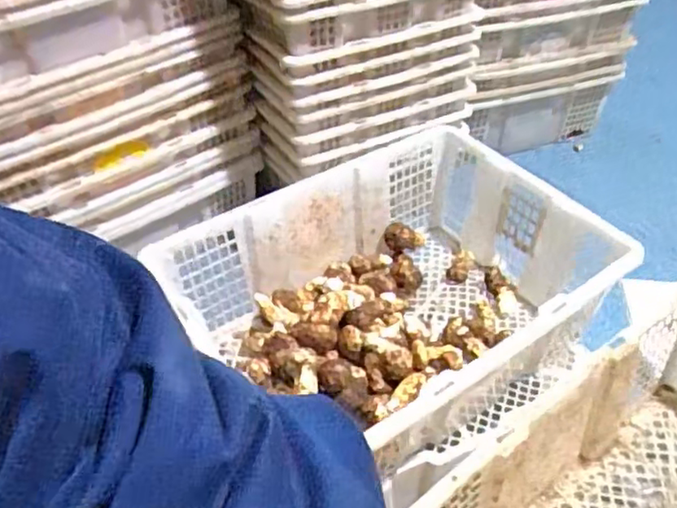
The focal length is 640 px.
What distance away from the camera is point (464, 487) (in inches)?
20.27

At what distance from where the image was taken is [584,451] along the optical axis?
0.676 metres

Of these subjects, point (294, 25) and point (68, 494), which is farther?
point (294, 25)

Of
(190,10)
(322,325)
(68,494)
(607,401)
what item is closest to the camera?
(68,494)

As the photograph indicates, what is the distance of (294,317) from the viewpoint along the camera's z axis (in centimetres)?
78.5

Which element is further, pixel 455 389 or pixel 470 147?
pixel 470 147

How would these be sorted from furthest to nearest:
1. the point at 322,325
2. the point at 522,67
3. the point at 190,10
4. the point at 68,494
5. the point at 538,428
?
the point at 522,67 → the point at 190,10 → the point at 322,325 → the point at 538,428 → the point at 68,494

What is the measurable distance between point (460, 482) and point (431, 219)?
0.524 metres

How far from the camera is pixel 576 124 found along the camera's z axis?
139.3 cm

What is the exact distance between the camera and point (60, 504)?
0.809ft

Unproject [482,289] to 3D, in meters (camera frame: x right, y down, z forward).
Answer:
(0.198, 0.048, 0.856)

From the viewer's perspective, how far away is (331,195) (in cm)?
84.6

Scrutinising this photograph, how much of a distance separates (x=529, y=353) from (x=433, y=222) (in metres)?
0.304

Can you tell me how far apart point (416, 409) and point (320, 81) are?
59.2 cm

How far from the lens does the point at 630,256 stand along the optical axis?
0.682 metres

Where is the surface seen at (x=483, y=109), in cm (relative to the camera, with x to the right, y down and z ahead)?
(29.6, -29.3, 127.6)

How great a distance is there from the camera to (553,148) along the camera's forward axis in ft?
4.621

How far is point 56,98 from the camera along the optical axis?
0.887 metres

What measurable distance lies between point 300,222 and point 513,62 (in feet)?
2.102

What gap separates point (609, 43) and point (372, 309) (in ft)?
2.698

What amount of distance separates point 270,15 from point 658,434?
0.780 metres

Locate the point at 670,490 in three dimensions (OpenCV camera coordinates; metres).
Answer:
(0.353, 0.251, 0.644)

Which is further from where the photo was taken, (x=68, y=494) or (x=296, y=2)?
(x=296, y=2)
